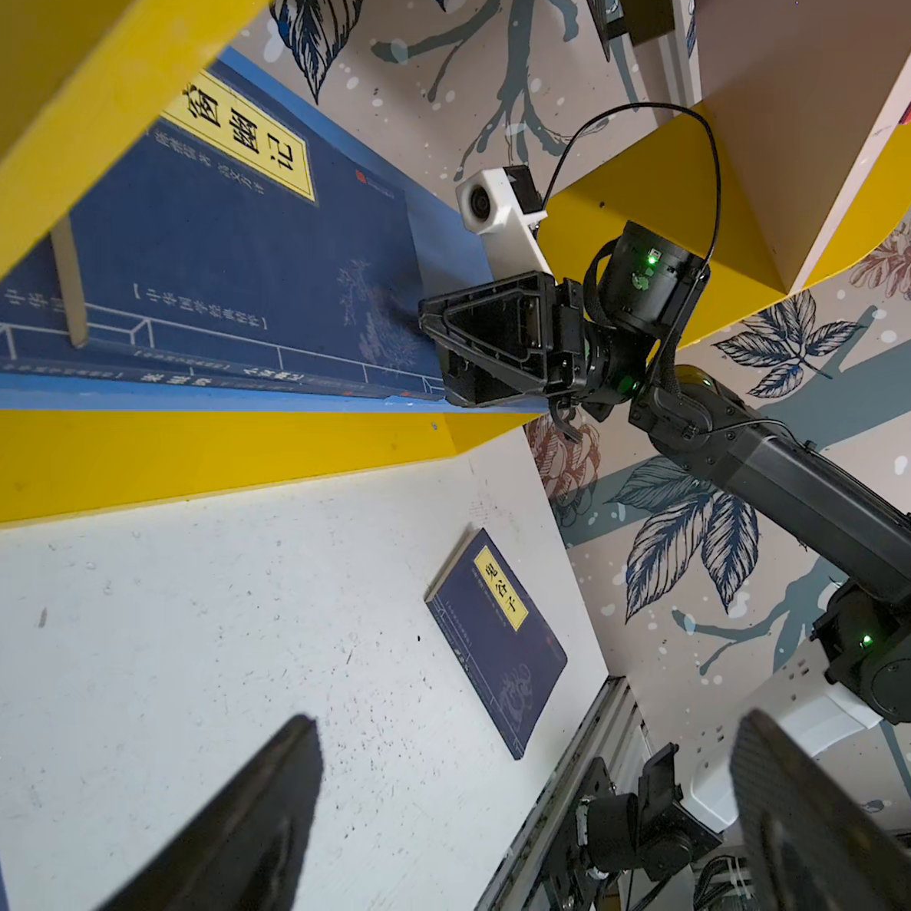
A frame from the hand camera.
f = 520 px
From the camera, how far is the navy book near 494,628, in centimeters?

55

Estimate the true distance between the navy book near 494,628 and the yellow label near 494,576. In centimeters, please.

5

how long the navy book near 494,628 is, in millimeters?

192

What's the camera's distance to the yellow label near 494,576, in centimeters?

58

